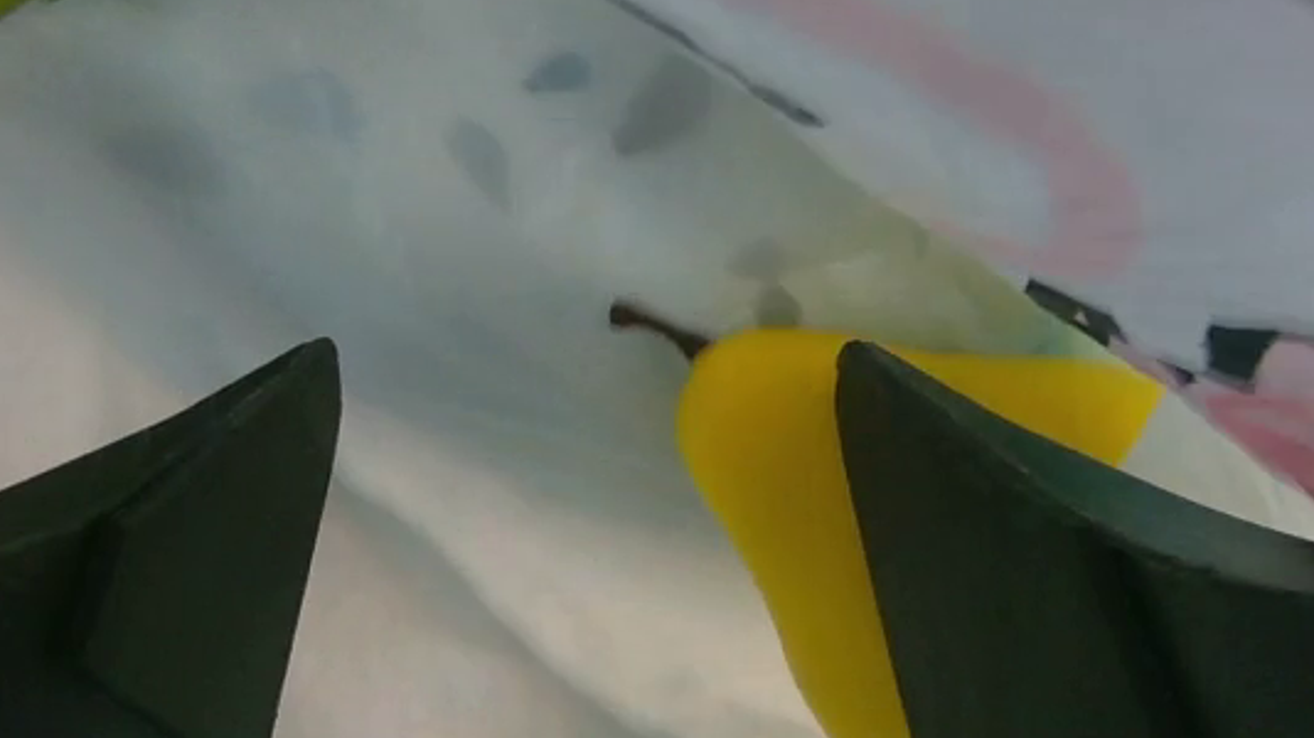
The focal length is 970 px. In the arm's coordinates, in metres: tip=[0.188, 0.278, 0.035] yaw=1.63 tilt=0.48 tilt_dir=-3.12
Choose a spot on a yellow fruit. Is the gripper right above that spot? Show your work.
Yellow fruit: at (759, 439)
Going straight down, the gripper lands at: (585, 293)
Gap right in the image ≈ 0.028 m
Gap up in the image ≈ -0.016 m
Image right, in the arm's axes = (cos(yaw), sin(yaw)) = (cos(1.63), sin(1.63)) = (-0.059, 0.998)
Image up, in the arm's axes = (-sin(yaw), cos(yaw)) = (-0.998, -0.059)
Move = gap right · image right + gap up · image up = 0.028 · (-0.059, 0.998) + (-0.016) · (-0.998, -0.059) = (0.014, 0.029) m
New position = tip + move = (0.188, 0.278) + (0.014, 0.029) = (0.202, 0.307) m
Distance to move = √(0.014² + 0.029²) = 0.032 m
Lined up (within 0.02 m)? 0.032 ≥ 0.02, so no
